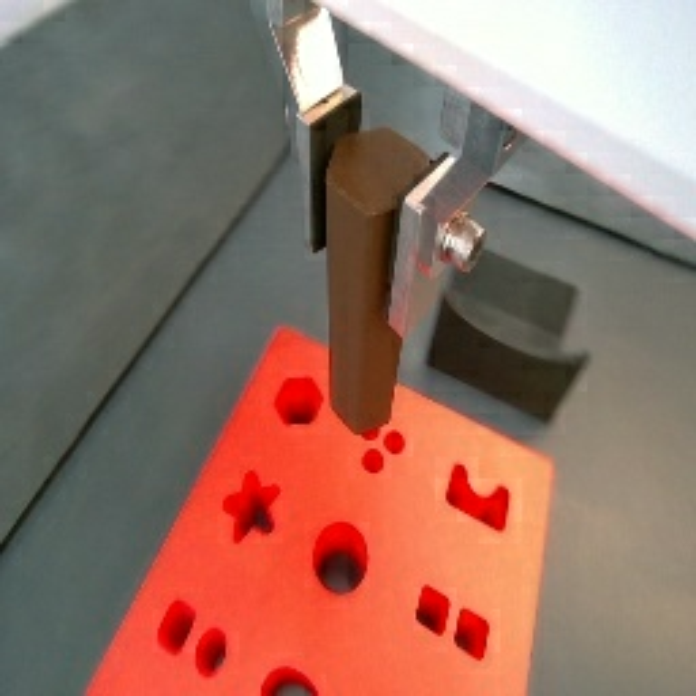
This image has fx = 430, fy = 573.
Question: how far is it pixel (591, 662) to pixel (463, 577)
Answer in meters.
Answer: 0.113

Question: How far into the scene is pixel (463, 577), counting from the camera, in meters?
Answer: 0.271

Question: At what distance from the camera does pixel (308, 621) appear, in meters?
Answer: 0.257

Question: Work out how far pixel (662, 596) is from the camera's viewpoint. Answer in meters.
Answer: 0.315

Question: Looking at this photo, what's the depth of pixel (85, 278), in meters?
Answer: 0.368

Question: If I'm looking through this camera, how far away is pixel (169, 199), in meters?
Answer: 0.430

Question: What's the depth of pixel (47, 120) in this frame, in meters?
Answer: 0.357

Question: How distant is pixel (85, 278) from pixel (308, 621), in meters?
Answer: 0.287

